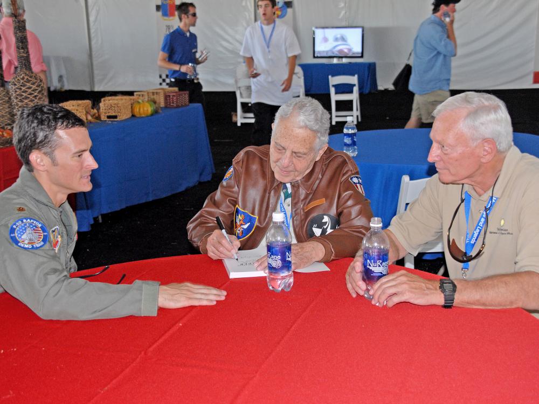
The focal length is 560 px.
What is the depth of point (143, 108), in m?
5.078
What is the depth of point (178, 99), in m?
5.613
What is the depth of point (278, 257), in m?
1.631
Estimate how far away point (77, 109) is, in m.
4.543
